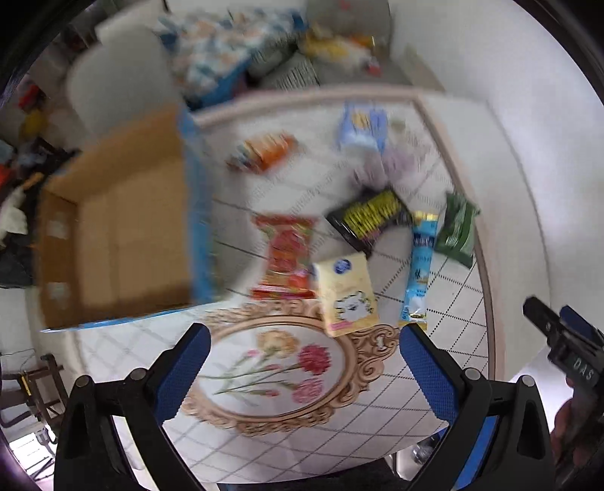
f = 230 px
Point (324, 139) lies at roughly 32 cm from the camera.
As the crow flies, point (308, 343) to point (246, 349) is 8 cm.
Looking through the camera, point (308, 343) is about 29 cm away.
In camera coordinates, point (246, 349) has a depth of 28 cm.
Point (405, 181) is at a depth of 32 cm.
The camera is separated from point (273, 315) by 29 cm.
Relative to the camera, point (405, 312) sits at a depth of 29 cm.
